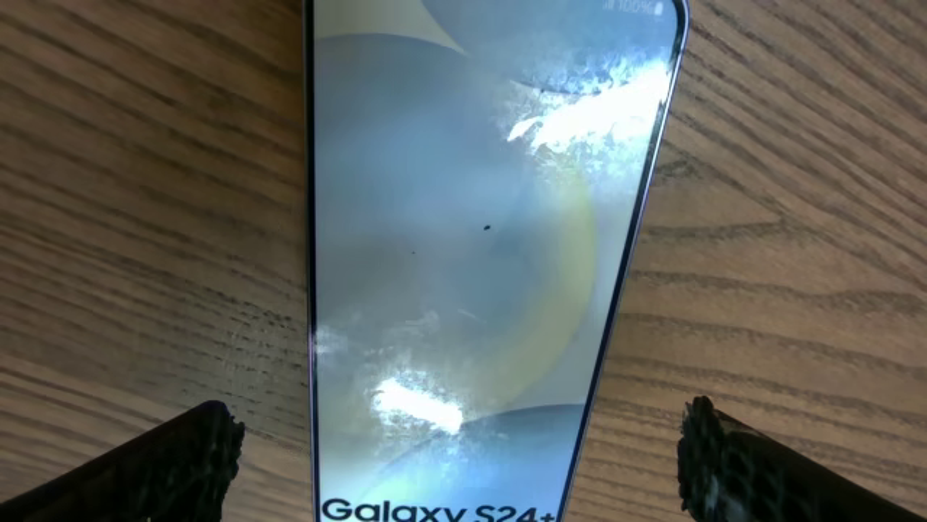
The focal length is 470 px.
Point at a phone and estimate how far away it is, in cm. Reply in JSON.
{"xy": [487, 102], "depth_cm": 9.7}
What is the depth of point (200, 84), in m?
0.101
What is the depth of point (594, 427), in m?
0.143
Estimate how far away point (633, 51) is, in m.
0.094
